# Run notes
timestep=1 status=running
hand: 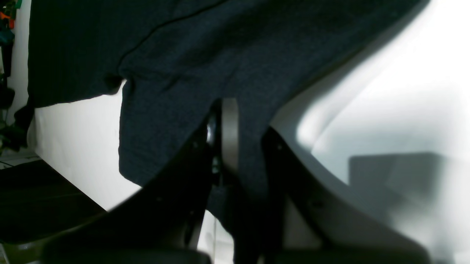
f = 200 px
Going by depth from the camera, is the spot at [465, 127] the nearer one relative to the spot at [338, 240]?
nope
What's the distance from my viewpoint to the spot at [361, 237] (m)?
approx. 0.046 meters
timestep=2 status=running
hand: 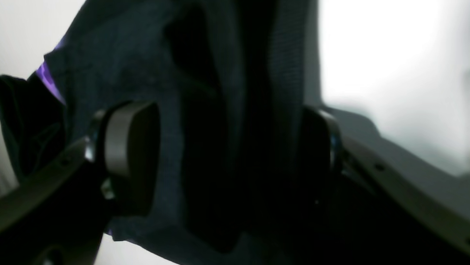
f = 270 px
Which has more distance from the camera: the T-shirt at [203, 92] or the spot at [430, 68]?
the T-shirt at [203, 92]
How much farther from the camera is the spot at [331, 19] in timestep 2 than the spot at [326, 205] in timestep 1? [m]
0.036 meters
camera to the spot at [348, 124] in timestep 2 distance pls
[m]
approx. 0.092 meters
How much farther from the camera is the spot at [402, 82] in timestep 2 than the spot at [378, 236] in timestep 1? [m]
0.039 meters
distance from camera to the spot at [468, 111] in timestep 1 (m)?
approx. 0.071 meters
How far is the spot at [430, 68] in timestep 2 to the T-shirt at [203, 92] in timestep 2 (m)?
approx. 0.076 meters
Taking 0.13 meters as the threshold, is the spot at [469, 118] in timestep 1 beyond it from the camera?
nope
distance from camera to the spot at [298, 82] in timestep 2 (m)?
approx. 0.091 meters
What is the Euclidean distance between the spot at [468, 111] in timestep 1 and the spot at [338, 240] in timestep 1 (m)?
approx. 0.073 meters
